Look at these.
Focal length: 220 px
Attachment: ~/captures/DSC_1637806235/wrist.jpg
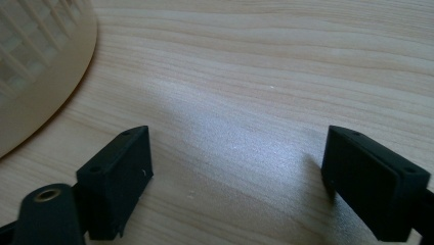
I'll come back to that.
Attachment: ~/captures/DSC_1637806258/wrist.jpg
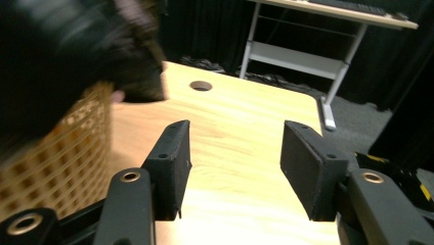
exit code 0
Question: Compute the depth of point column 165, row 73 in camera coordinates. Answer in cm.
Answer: Looks like 50.8 cm.

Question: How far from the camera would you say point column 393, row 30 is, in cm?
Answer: About 156.4 cm from the camera.

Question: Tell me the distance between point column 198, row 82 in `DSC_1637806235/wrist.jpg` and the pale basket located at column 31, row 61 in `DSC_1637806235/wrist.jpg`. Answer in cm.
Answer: Estimated: 8.2 cm.

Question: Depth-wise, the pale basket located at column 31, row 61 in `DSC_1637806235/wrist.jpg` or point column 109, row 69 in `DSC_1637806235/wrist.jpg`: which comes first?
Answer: Looks like the pale basket located at column 31, row 61 in `DSC_1637806235/wrist.jpg`.

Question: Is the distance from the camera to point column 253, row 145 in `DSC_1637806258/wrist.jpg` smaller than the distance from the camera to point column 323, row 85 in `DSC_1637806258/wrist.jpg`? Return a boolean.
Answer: true

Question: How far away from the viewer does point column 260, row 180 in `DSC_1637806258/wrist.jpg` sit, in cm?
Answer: 28.6 cm or so.

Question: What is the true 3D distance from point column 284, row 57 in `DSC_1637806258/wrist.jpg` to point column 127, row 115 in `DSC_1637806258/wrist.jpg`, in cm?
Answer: About 159.0 cm, straight-line.

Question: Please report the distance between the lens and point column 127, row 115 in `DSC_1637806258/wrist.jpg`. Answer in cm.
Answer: Its depth is about 36.7 cm.

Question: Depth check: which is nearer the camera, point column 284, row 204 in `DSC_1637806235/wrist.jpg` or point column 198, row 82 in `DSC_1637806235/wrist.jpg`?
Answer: Point column 284, row 204 in `DSC_1637806235/wrist.jpg`, it seems.

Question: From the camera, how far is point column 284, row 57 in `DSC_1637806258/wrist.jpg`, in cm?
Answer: Estimated at 172.0 cm.

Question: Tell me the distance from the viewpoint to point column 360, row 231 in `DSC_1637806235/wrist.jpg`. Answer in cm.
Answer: Depth: 9.0 cm.

